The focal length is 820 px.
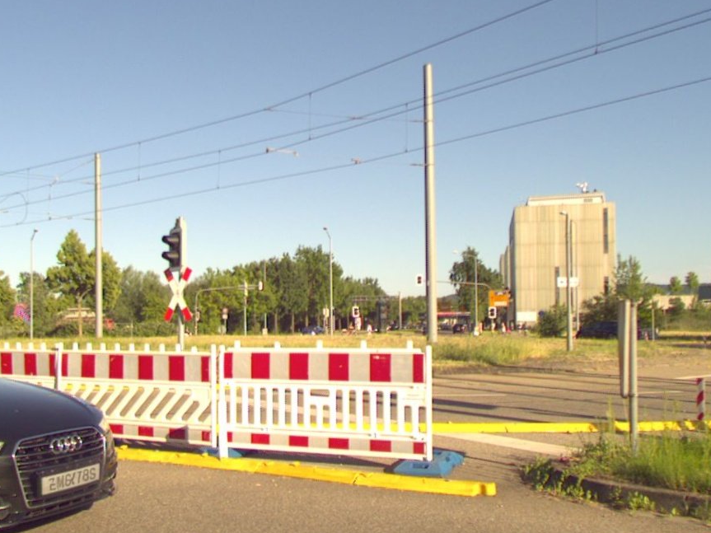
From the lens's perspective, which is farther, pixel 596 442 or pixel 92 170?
pixel 92 170

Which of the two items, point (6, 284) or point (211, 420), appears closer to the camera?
point (211, 420)

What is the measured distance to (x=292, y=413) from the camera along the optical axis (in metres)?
10.6

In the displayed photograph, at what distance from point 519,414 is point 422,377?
3614mm

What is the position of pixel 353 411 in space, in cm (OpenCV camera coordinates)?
(-4, 189, 1098)

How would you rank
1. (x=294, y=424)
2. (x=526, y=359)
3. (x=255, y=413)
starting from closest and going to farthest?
(x=294, y=424) → (x=255, y=413) → (x=526, y=359)

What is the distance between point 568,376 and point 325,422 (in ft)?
29.6

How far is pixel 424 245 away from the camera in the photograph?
25272 mm

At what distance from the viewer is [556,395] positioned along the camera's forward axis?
1337 centimetres

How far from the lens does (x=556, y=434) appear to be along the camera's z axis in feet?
29.8

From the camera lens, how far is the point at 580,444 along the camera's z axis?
840cm

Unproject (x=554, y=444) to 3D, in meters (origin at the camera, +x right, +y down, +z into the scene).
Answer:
(1.92, 1.70, 8.30)

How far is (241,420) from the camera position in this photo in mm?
9496

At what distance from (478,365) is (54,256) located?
63.1m

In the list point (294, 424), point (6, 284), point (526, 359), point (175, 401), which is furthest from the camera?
point (6, 284)

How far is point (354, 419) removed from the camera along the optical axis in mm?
10225

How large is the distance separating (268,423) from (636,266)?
235ft

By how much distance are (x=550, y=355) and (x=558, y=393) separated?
9290mm

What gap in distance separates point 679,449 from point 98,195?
33.6 m

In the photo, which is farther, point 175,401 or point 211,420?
point 175,401

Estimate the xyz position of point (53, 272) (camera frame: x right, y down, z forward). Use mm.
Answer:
(-28647, 485, 75360)

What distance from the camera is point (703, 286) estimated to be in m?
69.3

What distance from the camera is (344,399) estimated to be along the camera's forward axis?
40.1 feet
